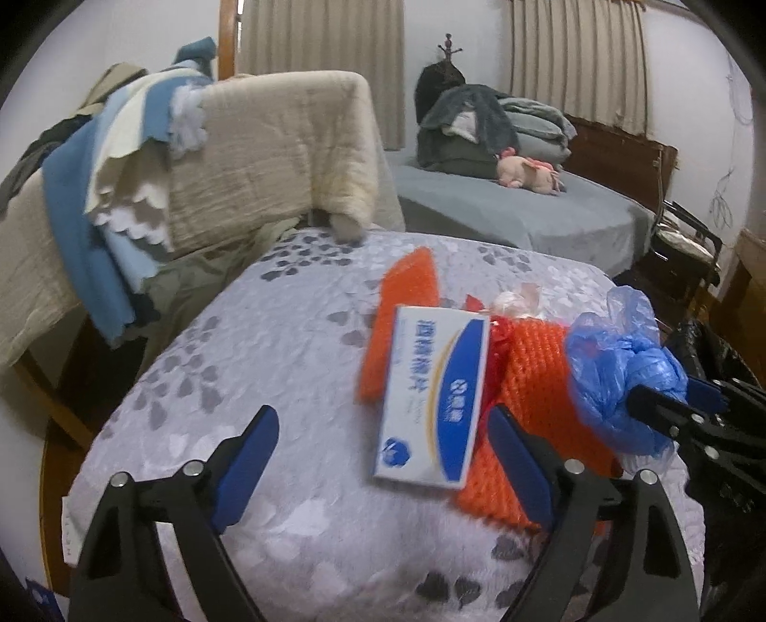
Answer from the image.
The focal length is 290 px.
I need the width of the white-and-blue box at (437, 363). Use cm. Looks like 5.4 centimetres.
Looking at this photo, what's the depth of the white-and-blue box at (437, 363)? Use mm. The camera is 161 millimetres from the white-and-blue box at (437, 363).
